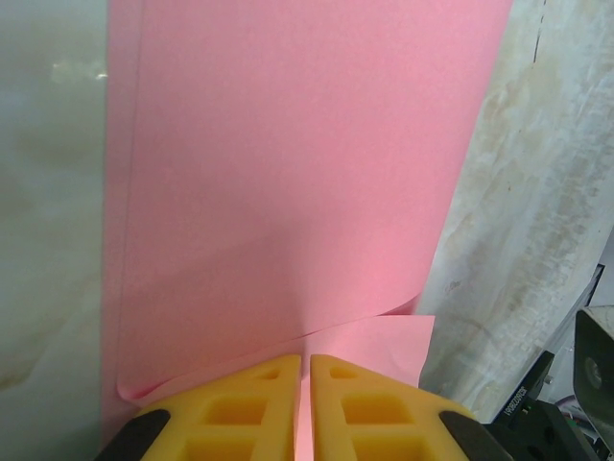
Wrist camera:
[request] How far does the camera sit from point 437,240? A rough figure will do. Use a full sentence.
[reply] The estimated depth of point 437,240 from the camera is 12 cm.
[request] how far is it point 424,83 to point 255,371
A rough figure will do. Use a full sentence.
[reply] The vector from point 424,83 to point 255,371 has a length of 8 cm.
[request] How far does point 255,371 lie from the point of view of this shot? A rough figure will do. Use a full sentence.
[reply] Point 255,371 is at a depth of 8 cm.
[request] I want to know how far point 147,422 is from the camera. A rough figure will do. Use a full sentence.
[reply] From where the picture was taken, point 147,422 is about 6 cm away.
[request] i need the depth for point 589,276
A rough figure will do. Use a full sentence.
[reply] In camera coordinates, point 589,276 has a depth of 46 cm.
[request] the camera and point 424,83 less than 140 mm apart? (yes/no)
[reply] yes
